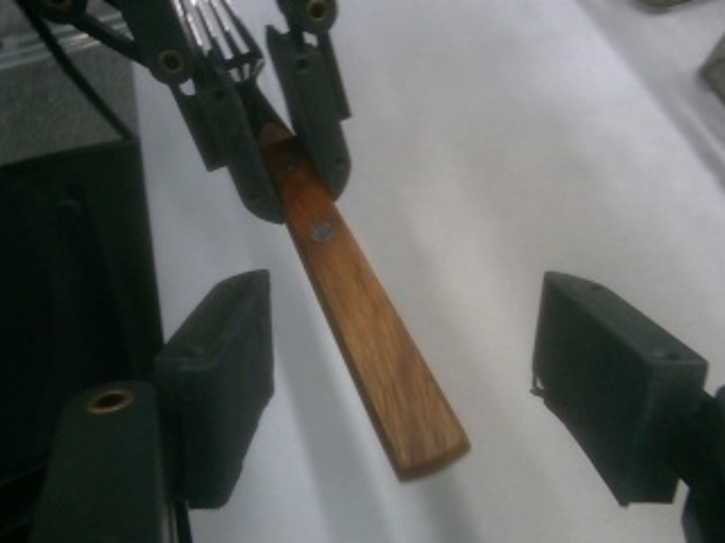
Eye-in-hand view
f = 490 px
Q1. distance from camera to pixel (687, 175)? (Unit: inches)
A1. 7.6 in

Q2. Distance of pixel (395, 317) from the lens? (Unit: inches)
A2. 4.4 in

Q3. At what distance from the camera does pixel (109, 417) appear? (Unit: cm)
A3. 6.4 cm

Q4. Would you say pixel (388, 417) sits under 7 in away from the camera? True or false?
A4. True

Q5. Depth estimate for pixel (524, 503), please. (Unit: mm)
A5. 147 mm

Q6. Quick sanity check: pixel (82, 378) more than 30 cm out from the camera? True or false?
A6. False

